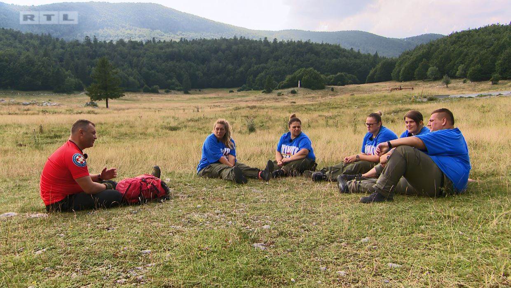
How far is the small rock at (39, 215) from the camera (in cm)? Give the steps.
Endpoints: (28, 215), (48, 215)
Real span ≈ 28.1 cm
Apparent span = 48 - 28 = 20 px
Focal length ≈ 320 px
Depth = focal length × real span / apparent span = 320 × 28.1 / 20 = 449.6 cm
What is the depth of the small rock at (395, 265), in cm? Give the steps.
Endpoints: (387, 263), (402, 266)
Real span ≈ 13.0 cm
Apparent span = √((402 - 387)² + (266 - 263)²) = 15 px
Depth = focal length × real span / apparent span = 320 × 13.0 / 15 = 277.3 cm
